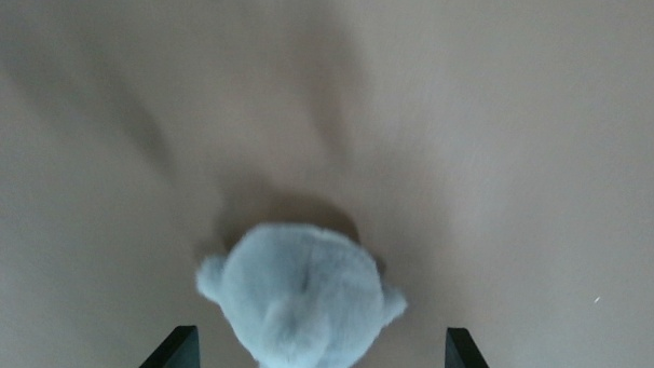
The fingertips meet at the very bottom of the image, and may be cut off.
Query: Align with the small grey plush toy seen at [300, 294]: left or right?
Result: My answer: left.
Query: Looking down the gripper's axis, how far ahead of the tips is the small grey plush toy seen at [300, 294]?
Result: Estimated 4.5 cm.
